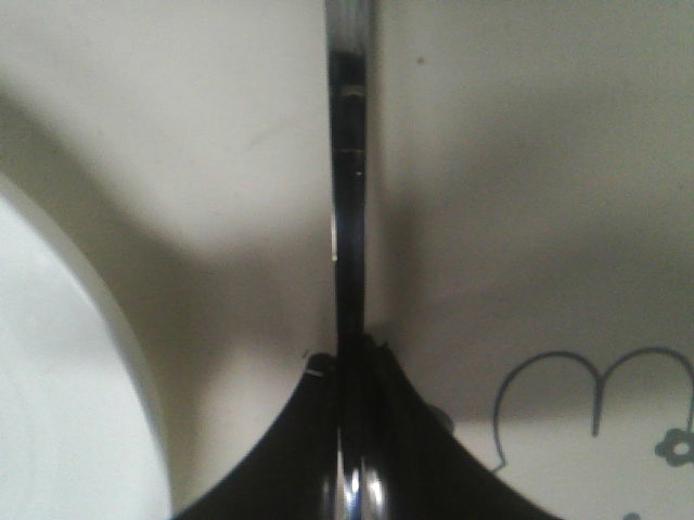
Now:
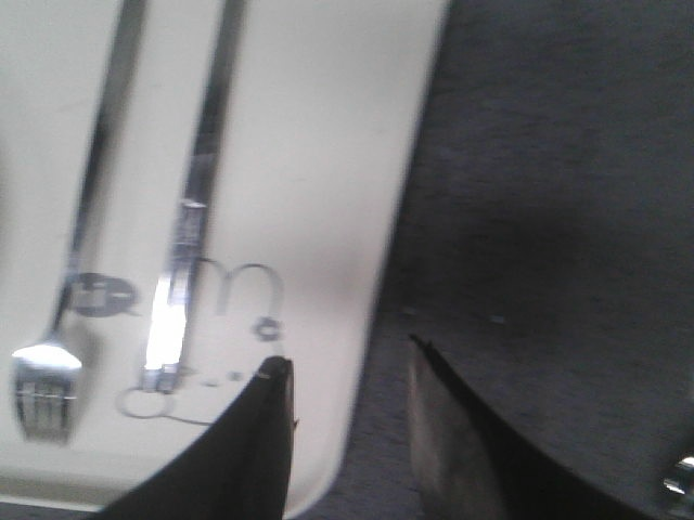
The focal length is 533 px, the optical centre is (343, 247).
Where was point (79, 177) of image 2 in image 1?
[327, 252]
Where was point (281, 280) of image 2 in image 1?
out of view
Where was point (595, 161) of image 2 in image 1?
out of view
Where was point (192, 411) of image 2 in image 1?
out of view
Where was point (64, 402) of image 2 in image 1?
out of view
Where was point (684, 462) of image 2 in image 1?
out of view
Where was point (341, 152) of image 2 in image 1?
out of view
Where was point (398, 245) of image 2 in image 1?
out of view
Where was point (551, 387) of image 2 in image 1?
out of view
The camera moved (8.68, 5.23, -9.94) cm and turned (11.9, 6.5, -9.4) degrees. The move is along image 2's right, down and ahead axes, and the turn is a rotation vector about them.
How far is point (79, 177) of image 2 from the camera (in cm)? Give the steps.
Same point in image 1: (327, 252)
Lens distortion: small
Without the rotation = (327, 252) rotated by (-11.9, -6.5, 9.4) degrees = (255, 357)
Disparity in y = 357 - 177 = 180 px
Pixels from centre = 357 - 247 = 110 px
Depth = (focal length · move down - pixels from centre · move ahead) / disparity = (533 · 5.23 - 110 · (-9.94)) / 180 = (2787.59 - (-1093.4)) / 180 = 3880.99 / 180 = 21.6 cm
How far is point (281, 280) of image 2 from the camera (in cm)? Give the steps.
Same point in image 1: out of view, so can't triangulate
Depth ≈ 22.4 cm
